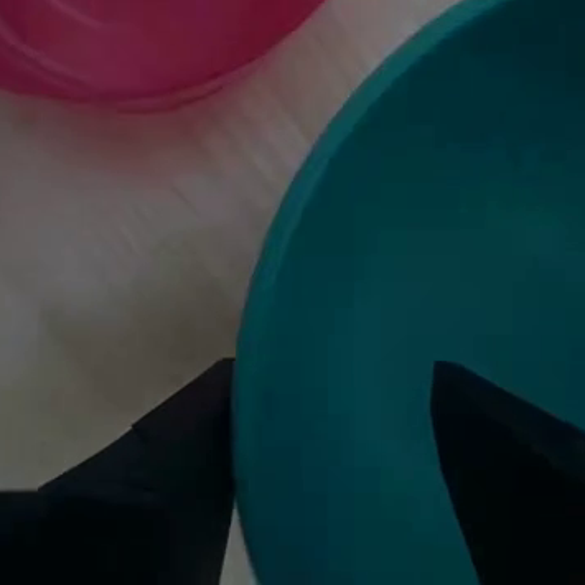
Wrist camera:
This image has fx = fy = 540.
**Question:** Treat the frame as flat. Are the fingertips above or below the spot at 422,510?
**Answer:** Above.

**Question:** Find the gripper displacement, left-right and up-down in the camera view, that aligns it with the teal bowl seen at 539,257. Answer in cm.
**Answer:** Right by 5.0 cm, up by 1.9 cm.

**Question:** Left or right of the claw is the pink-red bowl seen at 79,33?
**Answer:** Left.

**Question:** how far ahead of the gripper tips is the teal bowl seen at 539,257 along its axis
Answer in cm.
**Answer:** Around 2.5 cm.

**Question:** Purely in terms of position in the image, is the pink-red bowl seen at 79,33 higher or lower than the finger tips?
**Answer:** Higher.

